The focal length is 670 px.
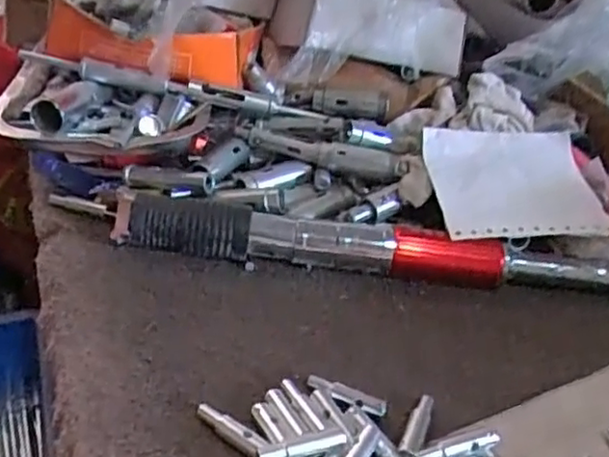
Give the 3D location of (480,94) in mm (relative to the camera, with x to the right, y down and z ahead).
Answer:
(163, -125, 633)

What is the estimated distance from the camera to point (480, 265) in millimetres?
531

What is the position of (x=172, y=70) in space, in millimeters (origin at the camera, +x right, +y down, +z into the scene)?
(-113, -135, 572)

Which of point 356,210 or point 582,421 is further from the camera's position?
point 356,210

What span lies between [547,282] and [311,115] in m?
0.26

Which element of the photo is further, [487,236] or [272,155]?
[272,155]

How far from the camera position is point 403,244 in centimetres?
53.2

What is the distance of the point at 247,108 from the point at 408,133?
14.9 cm

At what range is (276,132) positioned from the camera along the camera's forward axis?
62.0cm

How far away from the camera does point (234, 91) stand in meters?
0.60

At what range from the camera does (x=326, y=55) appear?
0.61 metres

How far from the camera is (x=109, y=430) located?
390 mm

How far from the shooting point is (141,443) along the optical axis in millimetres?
385

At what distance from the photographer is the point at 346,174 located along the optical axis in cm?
60.2

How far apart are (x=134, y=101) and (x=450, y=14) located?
0.33 meters

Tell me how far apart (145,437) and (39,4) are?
0.58m

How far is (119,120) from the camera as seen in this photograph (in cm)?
57.7

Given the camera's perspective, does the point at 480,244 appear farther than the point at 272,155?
No

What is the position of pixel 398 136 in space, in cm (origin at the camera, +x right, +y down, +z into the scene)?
(8.6, -8.4, 62.0)

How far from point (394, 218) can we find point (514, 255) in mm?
99

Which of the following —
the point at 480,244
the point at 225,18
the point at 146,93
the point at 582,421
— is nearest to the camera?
the point at 582,421

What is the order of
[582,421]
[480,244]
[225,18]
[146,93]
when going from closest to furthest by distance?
[582,421]
[480,244]
[146,93]
[225,18]

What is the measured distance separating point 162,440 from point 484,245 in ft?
0.95
